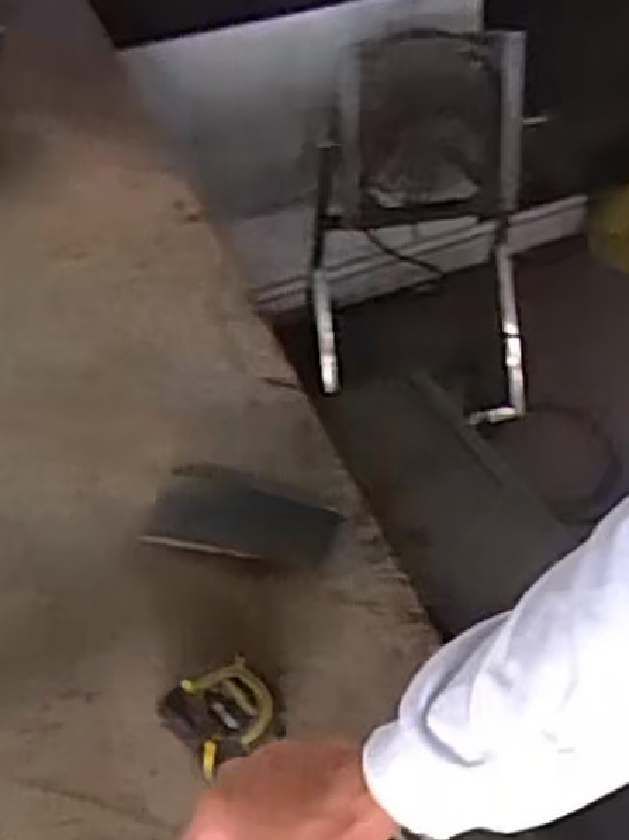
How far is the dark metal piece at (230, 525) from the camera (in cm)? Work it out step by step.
Edge pixels: (153, 503), (338, 534)
Real span ≈ 14.4 cm
Apparent span = sqrt((338 - 153)^2 + (534 - 503)^2) = 188 px
Focal length ≈ 1110 px
Distance from the camera = focal length * real span / apparent span = 1110 * 14.4 / 188 = 85.0 cm
